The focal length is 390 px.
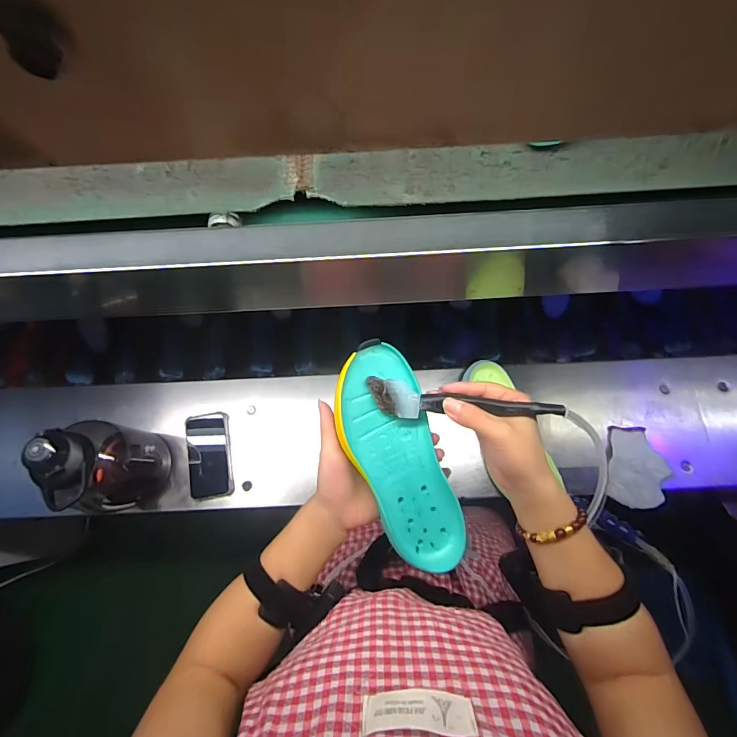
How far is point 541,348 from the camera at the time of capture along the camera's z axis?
0.877 m

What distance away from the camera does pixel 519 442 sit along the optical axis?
0.328m

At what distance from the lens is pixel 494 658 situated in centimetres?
28.4

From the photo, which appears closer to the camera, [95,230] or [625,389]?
[95,230]

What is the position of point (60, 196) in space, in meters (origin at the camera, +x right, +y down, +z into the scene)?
(-0.306, -0.171, 0.389)

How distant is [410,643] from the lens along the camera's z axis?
294 millimetres

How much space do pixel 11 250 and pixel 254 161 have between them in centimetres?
24.2

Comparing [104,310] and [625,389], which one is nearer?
[104,310]

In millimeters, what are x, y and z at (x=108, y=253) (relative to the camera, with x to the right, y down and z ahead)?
(-239, -107, 362)

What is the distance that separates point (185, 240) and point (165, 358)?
0.546 m

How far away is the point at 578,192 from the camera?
1.237ft

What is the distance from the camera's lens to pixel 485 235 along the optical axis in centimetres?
35.5

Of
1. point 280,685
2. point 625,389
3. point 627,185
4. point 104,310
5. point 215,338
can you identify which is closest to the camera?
point 280,685

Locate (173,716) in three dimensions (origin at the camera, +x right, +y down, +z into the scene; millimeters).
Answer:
(-142, 255, 287)

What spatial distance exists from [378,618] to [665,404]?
70.9cm

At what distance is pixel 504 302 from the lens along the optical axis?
816 millimetres

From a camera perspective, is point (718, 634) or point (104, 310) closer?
point (104, 310)

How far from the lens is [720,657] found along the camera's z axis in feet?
2.592

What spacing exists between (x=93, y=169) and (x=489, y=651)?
0.565m

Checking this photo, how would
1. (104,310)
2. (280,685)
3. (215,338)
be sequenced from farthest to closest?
(215,338) → (104,310) → (280,685)

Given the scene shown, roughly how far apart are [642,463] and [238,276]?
0.831m

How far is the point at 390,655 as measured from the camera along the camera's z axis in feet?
0.929

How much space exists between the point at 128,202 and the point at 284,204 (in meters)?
0.153
